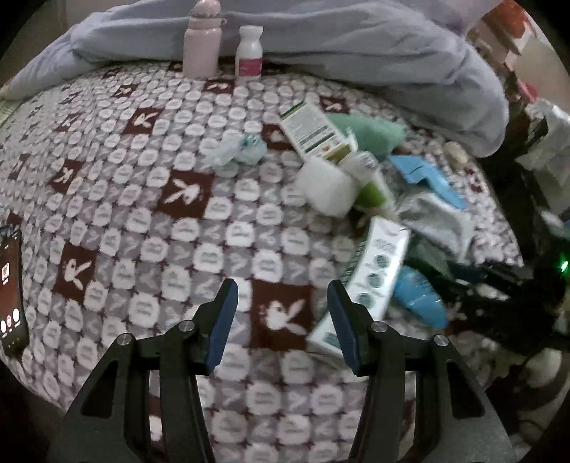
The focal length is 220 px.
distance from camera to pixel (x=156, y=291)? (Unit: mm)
148 mm
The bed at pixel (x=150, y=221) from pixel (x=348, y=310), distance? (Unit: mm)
179 mm
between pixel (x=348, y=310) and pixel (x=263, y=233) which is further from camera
Pixel (x=263, y=233)
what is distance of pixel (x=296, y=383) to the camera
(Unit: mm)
136 mm
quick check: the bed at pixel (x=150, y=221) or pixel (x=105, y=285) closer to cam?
Pixel (x=105, y=285)
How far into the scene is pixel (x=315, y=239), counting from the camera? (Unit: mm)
202 mm
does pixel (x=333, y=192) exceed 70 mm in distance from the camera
Yep
